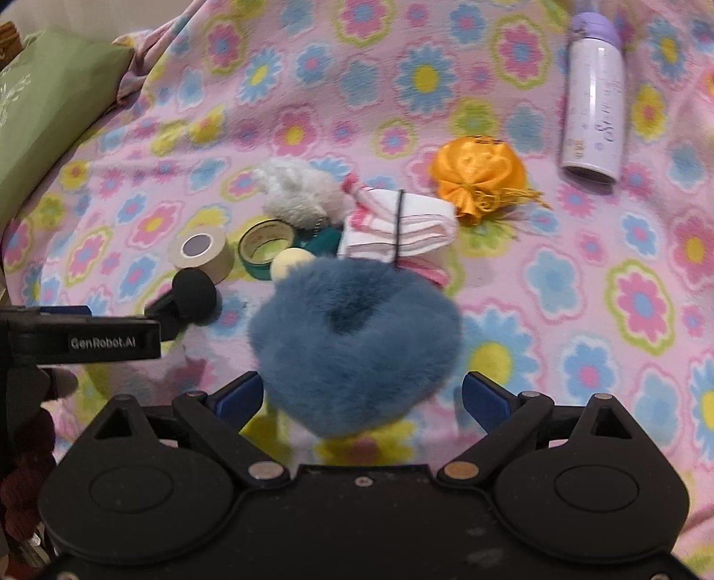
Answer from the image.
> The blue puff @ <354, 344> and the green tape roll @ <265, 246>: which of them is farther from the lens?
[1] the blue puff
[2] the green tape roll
2
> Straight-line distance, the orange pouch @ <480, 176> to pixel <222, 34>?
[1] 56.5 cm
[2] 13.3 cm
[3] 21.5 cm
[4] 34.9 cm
4
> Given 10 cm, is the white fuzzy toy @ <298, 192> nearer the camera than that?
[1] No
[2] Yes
1
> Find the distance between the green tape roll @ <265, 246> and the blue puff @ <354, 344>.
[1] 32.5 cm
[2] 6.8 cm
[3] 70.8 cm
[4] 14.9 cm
4
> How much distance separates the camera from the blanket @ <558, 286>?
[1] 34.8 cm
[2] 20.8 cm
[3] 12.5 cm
2
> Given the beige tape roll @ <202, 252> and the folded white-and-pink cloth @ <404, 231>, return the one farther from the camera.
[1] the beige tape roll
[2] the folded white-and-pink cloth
1
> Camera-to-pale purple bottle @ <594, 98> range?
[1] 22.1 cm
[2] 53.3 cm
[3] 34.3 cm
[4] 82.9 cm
1
